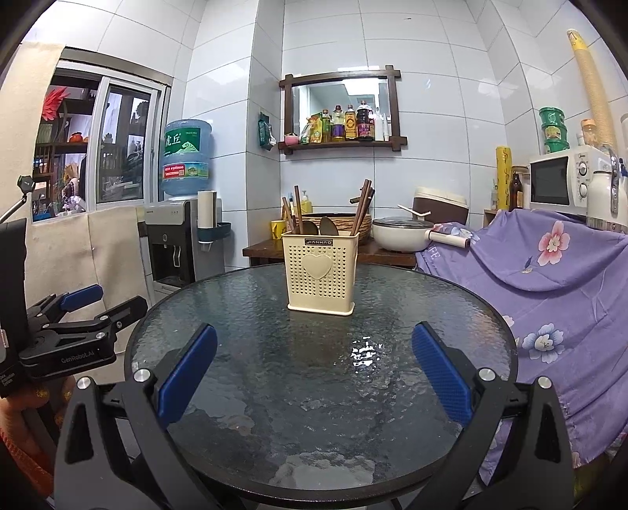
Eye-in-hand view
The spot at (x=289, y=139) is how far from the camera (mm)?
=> Around 1336 mm
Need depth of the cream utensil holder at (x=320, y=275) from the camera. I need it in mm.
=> Around 456 mm
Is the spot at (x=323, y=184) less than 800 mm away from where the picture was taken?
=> No
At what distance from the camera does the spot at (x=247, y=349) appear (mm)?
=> Around 348 mm
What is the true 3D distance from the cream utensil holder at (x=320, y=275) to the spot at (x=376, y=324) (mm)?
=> Around 141 mm
